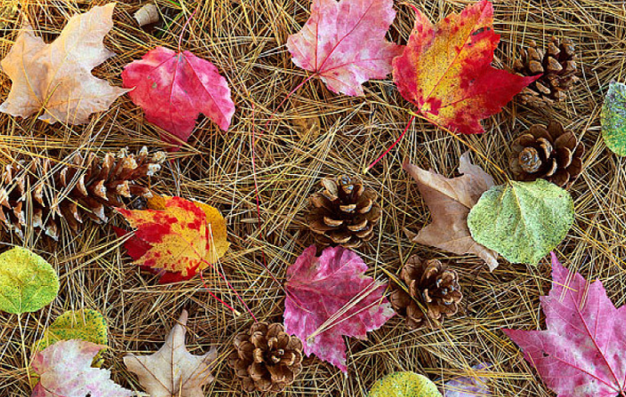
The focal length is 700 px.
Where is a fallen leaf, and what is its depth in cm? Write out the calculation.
Location: (333, 302)
Opposite edges: (326, 248), (340, 369)
Size in the image = sqrt((340 - 326)**2 + (369 - 248)**2) = 122 px
Actual size ~ 7.6 cm
Depth = focal length * actual size / size in the image = 700 * 7.6 / 122 = 43.6 cm
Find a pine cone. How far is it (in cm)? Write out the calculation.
Location: (343, 212)
Opposite edges: (316, 237), (372, 188)
Size in the image = sqrt((372 - 316)**2 + (237 - 188)**2) = 74 px
Actual size ~ 4.6 cm
Depth = focal length * actual size / size in the image = 700 * 4.6 / 74 = 43.5 cm
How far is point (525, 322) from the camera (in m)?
0.443
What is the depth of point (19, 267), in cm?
42.0
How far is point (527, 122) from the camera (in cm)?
45.3
